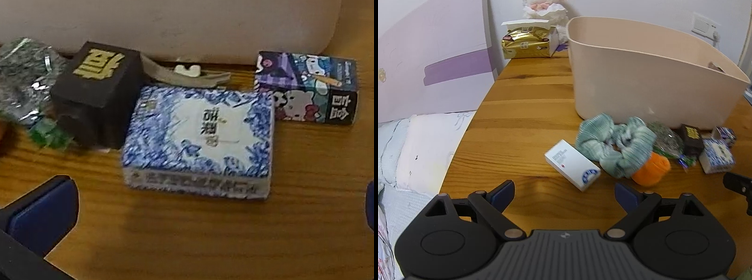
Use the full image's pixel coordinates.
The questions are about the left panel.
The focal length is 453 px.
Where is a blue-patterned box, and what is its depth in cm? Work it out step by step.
Location: (198, 138)
Edge pixels: (127, 134), (272, 147)
Size in pixels = sqrt((272 - 127)^2 + (147 - 134)^2) = 146 px
Physical size: about 6.3 cm
Depth = focal length * physical size / size in pixels = 453 * 6.3 / 146 = 19.5 cm
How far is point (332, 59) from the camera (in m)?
0.22
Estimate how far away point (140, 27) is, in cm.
22.5
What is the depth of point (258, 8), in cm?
21.0
